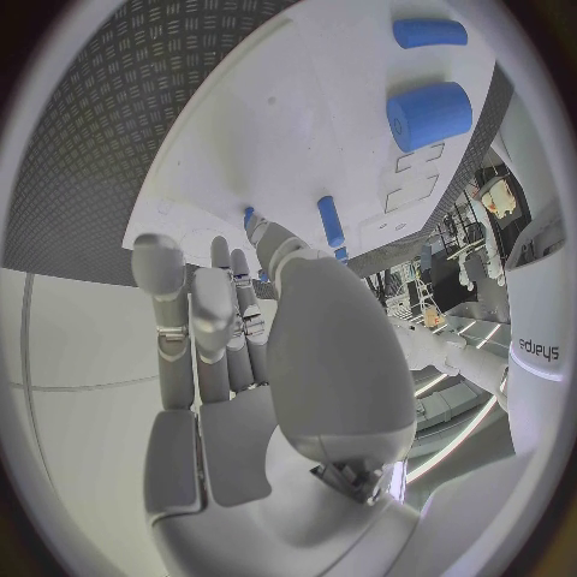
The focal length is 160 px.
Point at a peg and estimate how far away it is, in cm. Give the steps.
Location: (329, 219)
Edges: (324, 198), (338, 247)
Size in pixels = sqrt((338 - 324)^2 + (247 - 198)^2) = 51 px
Physical size ≈ 4.3 cm
Distance from the camera = focal length * physical size / size in pixels = 160 * 4.3 / 51 = 13.5 cm
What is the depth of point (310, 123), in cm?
8.9
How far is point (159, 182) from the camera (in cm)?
9.6
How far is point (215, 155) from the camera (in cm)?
9.7
